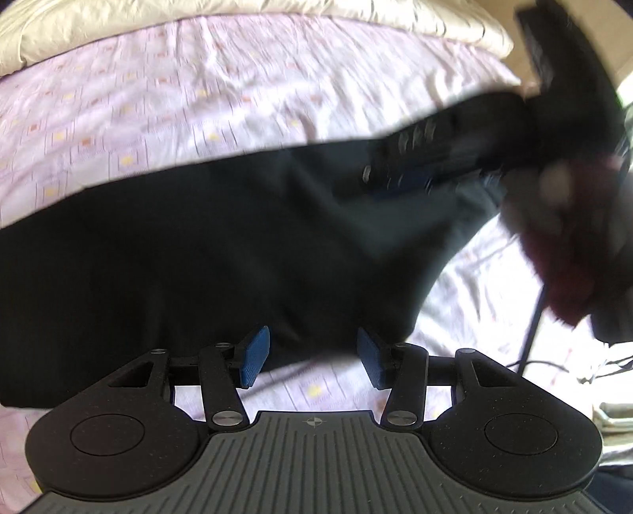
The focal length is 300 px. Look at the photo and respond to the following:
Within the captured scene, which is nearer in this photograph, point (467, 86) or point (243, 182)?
point (243, 182)

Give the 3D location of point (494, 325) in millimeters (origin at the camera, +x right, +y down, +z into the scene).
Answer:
(198, 67, 273)

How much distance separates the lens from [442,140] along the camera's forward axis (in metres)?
0.095

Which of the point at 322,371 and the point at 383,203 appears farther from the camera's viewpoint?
the point at 383,203

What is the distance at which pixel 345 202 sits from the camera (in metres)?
0.256

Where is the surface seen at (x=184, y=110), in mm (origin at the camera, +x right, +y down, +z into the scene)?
(-134, -160, 255)

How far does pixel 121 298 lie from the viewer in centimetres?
16.9

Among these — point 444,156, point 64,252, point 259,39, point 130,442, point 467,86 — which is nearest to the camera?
point 130,442

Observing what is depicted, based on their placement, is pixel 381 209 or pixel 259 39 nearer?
pixel 381 209

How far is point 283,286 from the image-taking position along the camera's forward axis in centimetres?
21.1

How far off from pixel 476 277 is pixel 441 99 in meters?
0.332

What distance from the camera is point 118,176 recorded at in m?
0.211

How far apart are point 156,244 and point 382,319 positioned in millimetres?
182

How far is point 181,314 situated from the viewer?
0.601 ft

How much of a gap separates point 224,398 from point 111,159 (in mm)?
258

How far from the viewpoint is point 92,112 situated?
225mm

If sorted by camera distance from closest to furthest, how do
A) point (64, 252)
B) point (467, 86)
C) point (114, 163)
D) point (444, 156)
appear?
point (444, 156)
point (64, 252)
point (114, 163)
point (467, 86)

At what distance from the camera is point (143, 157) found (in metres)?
0.225

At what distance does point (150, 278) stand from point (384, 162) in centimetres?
16.6

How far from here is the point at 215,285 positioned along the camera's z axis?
0.196 m

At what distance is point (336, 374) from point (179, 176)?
0.203 metres

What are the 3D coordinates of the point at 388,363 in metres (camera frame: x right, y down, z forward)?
(0.027, 0.036, 0.099)

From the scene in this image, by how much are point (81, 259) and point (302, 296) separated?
0.565ft
